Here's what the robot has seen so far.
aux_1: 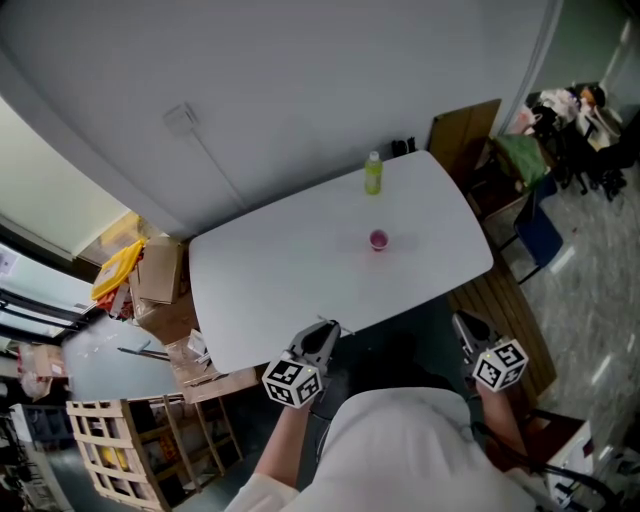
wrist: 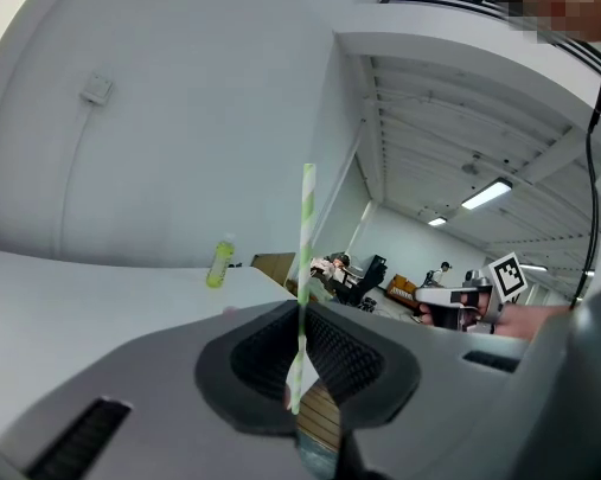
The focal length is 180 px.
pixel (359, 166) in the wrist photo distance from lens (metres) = 3.0
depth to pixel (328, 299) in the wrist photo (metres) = 1.5
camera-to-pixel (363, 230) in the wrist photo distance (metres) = 5.3
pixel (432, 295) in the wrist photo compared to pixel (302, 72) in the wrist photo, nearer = pixel (432, 295) in the wrist photo
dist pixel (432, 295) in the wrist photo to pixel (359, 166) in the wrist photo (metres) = 3.2
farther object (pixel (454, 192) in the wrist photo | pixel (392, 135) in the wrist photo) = pixel (454, 192) in the wrist photo
